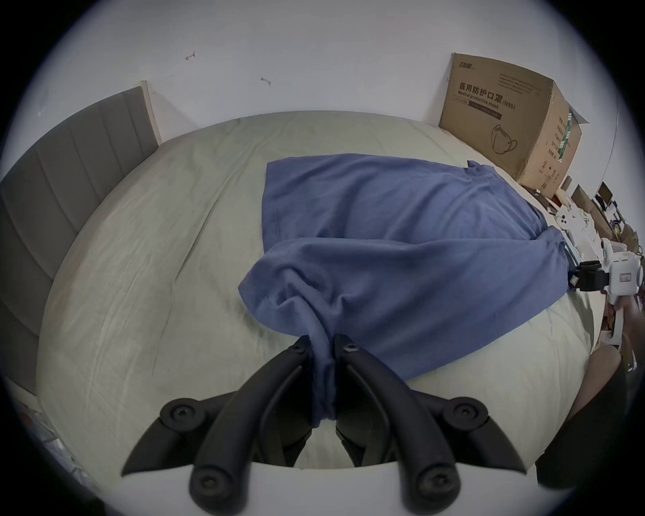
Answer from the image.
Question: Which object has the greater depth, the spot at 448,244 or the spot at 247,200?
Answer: the spot at 247,200

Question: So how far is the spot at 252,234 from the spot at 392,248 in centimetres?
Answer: 14.6 cm

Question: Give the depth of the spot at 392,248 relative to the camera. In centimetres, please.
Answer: 16.1 cm

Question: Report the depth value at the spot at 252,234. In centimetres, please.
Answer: 20.2 cm

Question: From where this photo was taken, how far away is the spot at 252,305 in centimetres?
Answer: 14.4 cm

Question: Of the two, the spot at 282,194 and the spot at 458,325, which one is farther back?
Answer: the spot at 282,194

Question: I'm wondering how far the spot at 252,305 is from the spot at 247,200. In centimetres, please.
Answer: 16.1 cm

